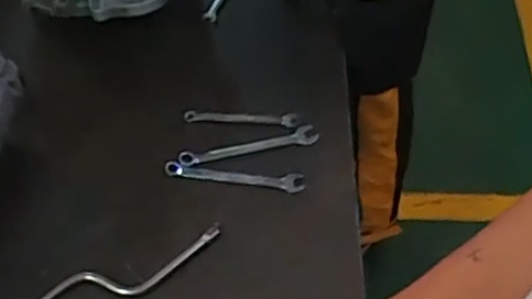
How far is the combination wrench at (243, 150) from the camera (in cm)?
93.5
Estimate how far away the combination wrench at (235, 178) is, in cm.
91.4
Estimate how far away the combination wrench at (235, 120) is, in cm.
96.3
